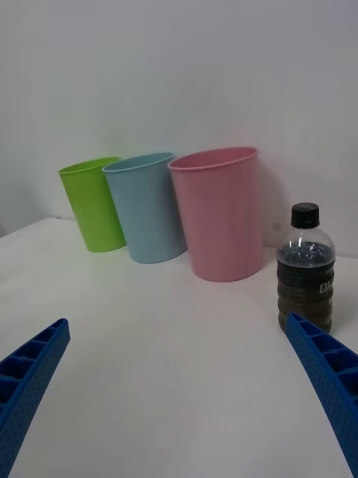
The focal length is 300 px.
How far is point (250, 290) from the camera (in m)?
0.515
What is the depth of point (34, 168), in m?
1.077
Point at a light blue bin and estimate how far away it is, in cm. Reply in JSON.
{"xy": [145, 199], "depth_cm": 60.7}
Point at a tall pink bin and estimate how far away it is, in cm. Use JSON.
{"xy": [219, 203], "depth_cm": 48.6}
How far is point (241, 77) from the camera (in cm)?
53.1
